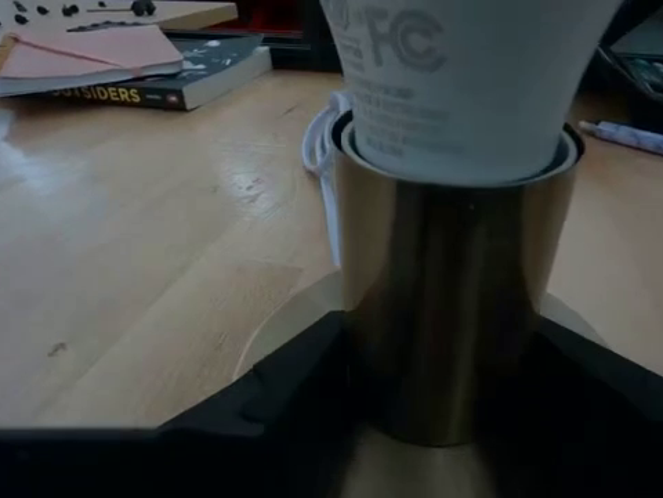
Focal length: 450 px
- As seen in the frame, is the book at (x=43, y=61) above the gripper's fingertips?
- Yes.
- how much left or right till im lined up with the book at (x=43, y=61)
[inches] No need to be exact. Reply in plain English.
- The TCP must translate sideways to align with the book at (x=43, y=61), by 11in left.
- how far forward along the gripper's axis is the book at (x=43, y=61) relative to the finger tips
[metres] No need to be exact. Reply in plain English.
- In the pointing direction, the distance still to close between the jaws and the book at (x=43, y=61) is 0.27m.
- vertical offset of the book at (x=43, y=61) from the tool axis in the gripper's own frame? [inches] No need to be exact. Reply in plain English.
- For the arm to point straight at the book at (x=43, y=61), its up/down shift in the end effector's frame is 3in up.
